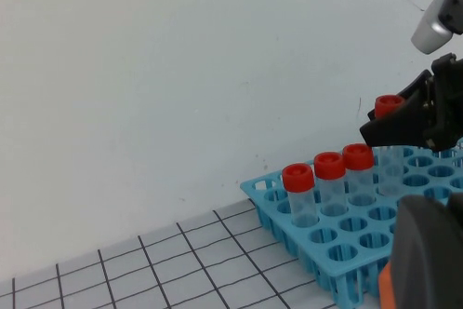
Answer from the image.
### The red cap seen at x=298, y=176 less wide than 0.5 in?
no

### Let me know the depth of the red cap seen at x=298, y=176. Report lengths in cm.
I'd estimate 49.9 cm.

